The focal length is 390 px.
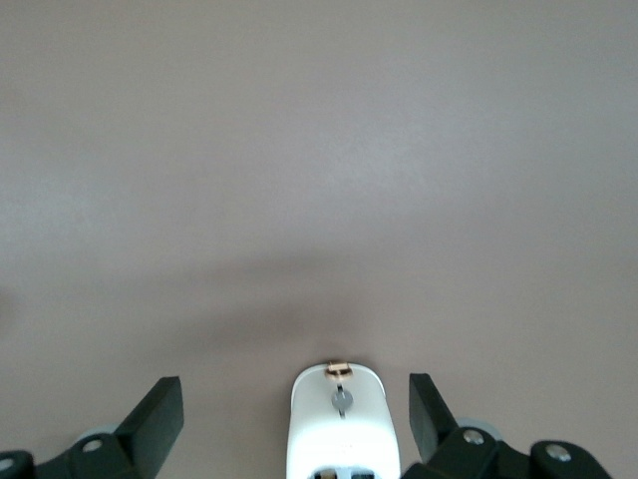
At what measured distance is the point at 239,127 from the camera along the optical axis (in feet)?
1.782

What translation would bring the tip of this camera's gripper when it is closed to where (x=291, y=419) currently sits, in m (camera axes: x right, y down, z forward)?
(-0.029, 0.176, 0.343)

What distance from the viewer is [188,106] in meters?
0.541

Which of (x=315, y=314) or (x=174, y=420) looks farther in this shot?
(x=315, y=314)

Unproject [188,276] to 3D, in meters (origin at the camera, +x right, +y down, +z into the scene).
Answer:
(-0.196, 0.053, 0.569)

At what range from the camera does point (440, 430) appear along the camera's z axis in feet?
0.373

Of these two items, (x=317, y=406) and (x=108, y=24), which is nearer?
(x=317, y=406)

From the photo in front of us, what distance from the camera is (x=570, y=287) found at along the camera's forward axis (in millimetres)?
560

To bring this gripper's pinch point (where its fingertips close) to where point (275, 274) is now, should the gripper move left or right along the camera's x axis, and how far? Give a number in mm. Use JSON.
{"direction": "left", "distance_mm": 56}

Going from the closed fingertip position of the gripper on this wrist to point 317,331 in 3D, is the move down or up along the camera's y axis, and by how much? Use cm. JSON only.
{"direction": "down", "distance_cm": 7.5}

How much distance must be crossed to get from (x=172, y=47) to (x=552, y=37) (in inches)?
20.59

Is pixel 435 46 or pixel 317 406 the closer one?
pixel 317 406

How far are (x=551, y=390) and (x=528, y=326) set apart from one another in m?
0.108

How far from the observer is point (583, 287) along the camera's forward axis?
0.559m

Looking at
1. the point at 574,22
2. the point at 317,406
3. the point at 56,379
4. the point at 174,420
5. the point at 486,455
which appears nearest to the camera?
the point at 486,455

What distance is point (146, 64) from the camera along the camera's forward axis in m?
0.536

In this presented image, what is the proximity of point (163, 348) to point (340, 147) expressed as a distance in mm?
399

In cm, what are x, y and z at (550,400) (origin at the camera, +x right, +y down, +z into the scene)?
(34.8, 24.2, 58.0)

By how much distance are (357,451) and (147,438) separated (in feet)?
1.223

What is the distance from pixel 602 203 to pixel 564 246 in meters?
0.080

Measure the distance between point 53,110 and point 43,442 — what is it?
0.511 metres

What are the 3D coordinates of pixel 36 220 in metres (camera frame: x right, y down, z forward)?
(-0.421, -0.031, 0.564)

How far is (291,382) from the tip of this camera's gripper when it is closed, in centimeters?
45.0

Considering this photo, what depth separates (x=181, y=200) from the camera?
0.556m

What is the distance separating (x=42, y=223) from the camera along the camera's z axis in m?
0.564

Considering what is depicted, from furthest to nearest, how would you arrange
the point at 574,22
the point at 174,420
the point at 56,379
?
the point at 56,379 > the point at 574,22 > the point at 174,420

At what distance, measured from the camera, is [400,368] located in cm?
57.9
